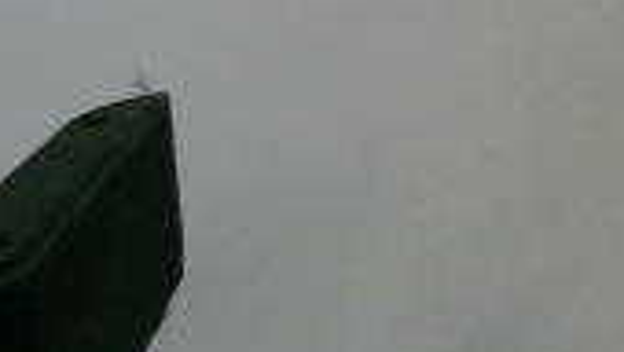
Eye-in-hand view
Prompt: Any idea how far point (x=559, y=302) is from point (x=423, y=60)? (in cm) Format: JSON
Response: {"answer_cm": 9}

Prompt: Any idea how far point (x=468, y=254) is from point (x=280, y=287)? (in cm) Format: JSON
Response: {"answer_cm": 4}

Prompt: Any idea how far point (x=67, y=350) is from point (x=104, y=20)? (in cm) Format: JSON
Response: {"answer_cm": 19}

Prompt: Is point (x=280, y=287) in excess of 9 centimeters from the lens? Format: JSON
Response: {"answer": true}

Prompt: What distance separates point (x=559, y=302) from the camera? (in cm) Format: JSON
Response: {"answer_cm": 18}

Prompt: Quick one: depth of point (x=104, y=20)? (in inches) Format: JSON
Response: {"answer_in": 10}

